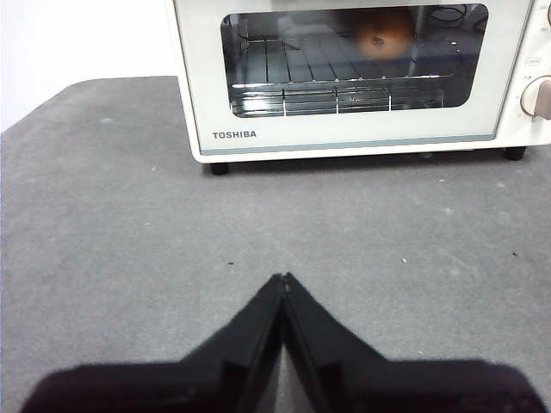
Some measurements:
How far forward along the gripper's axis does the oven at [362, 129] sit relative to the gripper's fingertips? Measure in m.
0.276
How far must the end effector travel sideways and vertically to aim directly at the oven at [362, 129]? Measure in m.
right: 0.076, up: 0.009
